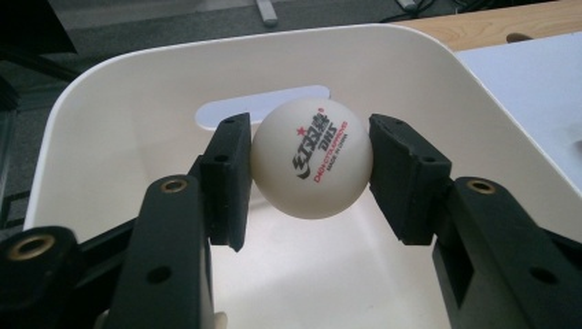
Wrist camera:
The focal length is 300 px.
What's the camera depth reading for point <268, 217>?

0.244 m

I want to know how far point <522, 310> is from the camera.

0.047 m

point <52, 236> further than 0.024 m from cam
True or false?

true

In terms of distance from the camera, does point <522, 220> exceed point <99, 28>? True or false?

false

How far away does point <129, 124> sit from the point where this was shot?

0.154 m

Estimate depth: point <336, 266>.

0.228 m

